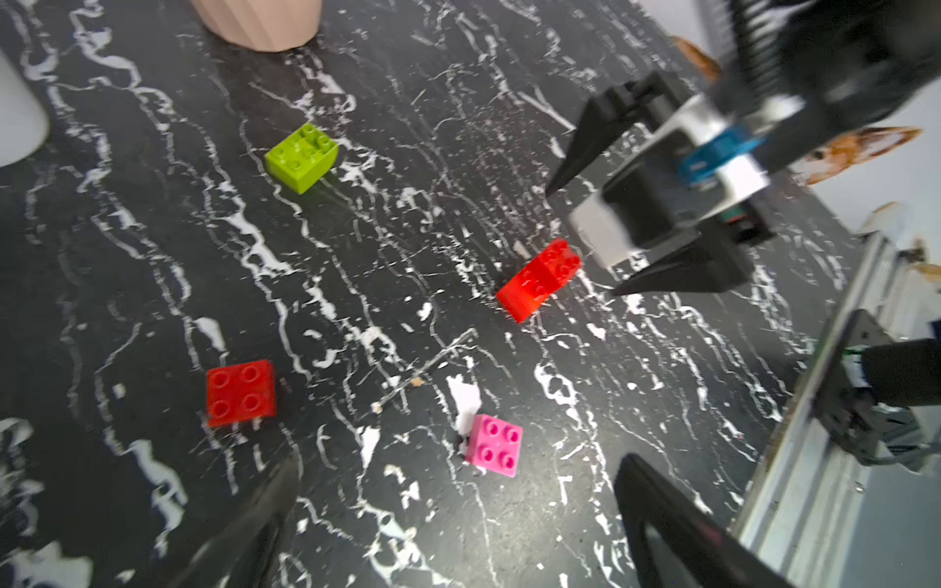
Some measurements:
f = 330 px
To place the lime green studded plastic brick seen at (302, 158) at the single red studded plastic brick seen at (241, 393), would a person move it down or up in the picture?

down

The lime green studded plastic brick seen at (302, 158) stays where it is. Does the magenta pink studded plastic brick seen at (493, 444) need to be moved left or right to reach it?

left

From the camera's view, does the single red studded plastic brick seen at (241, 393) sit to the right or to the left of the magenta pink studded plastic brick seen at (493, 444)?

left

